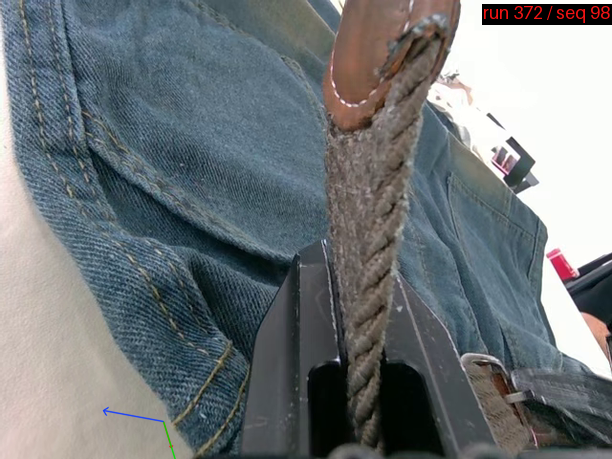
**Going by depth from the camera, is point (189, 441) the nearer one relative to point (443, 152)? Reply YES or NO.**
YES

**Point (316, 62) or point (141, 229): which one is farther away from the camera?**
point (316, 62)

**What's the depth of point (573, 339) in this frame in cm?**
47.0

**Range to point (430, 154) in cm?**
33.7

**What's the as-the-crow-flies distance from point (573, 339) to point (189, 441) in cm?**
54.3

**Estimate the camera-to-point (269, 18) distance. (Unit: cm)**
23.4

